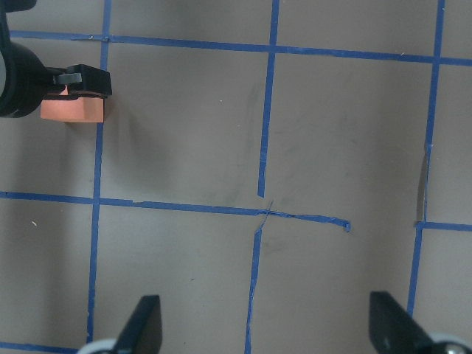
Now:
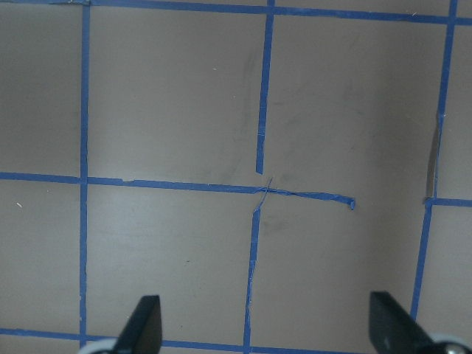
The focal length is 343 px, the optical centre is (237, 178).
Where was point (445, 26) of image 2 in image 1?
[431, 65]
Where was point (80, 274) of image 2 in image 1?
[89, 291]
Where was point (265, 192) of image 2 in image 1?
[266, 214]
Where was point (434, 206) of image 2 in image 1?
[424, 230]
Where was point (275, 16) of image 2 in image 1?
[276, 54]
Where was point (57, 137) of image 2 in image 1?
[73, 161]
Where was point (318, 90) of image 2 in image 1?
[316, 121]
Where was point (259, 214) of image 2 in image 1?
[261, 235]
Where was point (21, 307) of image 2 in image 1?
[30, 322]
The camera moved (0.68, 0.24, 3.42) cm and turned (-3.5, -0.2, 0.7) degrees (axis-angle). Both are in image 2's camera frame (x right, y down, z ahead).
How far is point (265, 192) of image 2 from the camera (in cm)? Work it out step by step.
In image 1: (266, 214)
Lens distortion: small
With the camera's turn undone = (266, 214) rotated by (3.5, 0.2, -0.7) degrees = (267, 193)
Shift in x = 267 - 265 = 2 px, too small to triangulate
Depth by eye ≈ 47.7 cm
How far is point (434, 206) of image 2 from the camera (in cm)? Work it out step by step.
In image 1: (424, 230)
Lens distortion: small
With the camera's turn undone = (424, 230) rotated by (3.5, 0.2, -0.7) degrees = (425, 207)
Shift in x = 425 - 434 = -9 px, too small to triangulate
Depth by eye ≈ 47.4 cm
